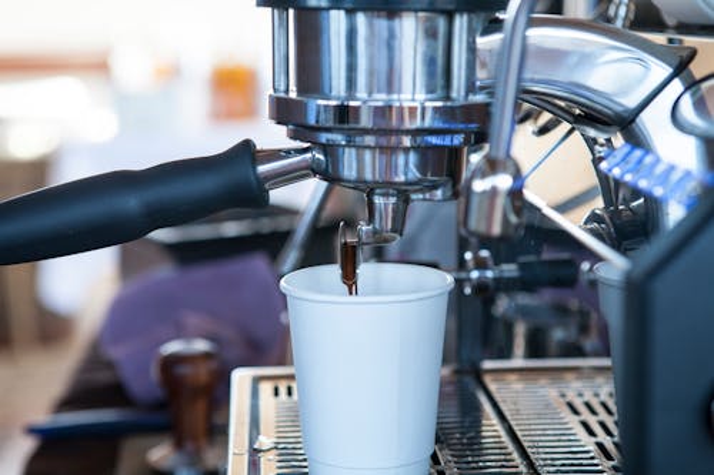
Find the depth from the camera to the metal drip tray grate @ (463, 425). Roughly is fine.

The depth is 94 cm.

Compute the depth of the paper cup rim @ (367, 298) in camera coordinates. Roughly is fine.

About 81 cm.

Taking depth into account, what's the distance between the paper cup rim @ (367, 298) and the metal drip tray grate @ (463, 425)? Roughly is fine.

The distance is about 16 cm.

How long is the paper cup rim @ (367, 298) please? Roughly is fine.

Maybe 8 cm.

